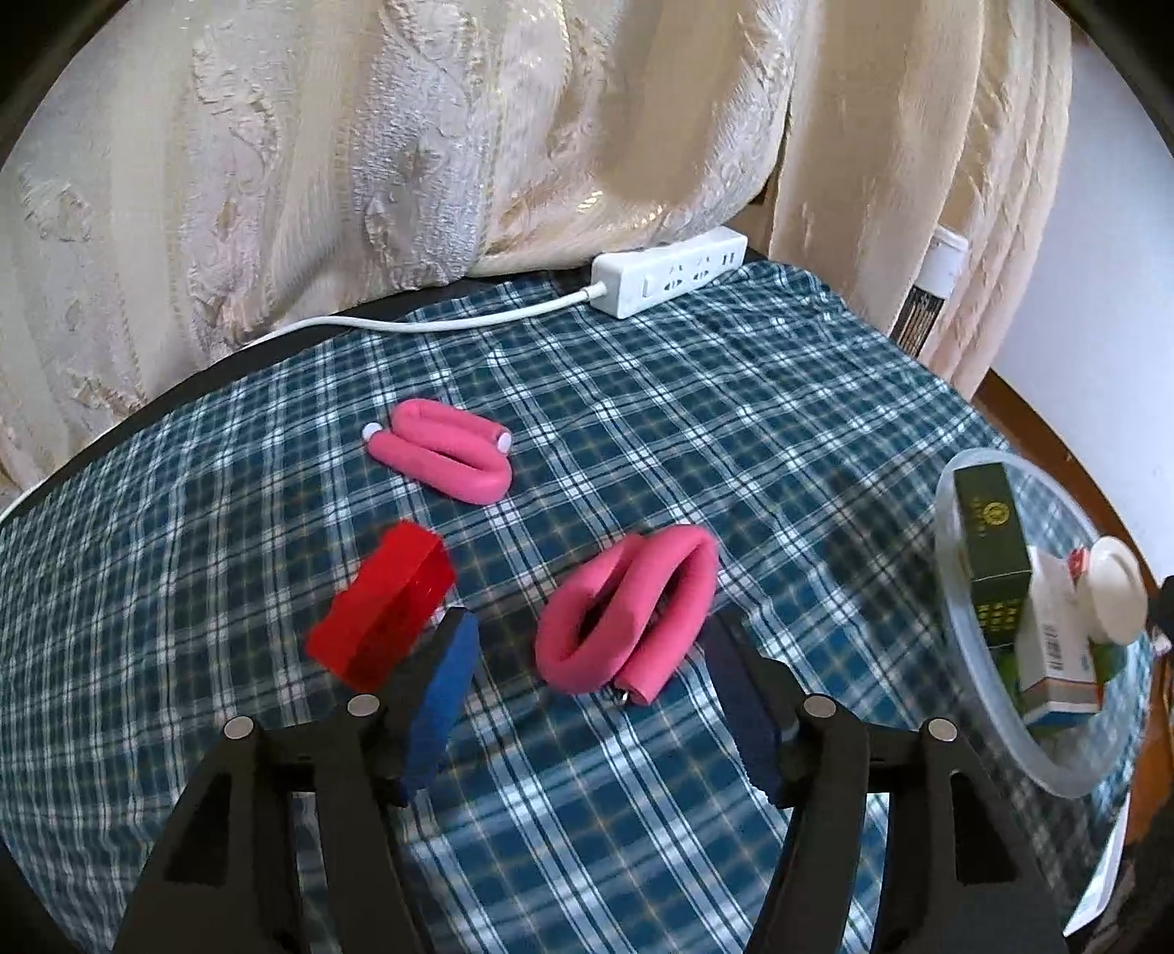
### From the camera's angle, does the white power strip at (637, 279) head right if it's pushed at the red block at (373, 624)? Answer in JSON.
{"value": "no"}

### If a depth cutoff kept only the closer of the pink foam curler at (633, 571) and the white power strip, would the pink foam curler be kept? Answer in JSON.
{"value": "yes"}

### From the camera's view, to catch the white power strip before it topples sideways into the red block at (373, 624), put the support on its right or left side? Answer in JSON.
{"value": "left"}

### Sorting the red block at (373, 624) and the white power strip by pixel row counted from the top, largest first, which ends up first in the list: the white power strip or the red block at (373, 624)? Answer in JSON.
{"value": "the red block"}

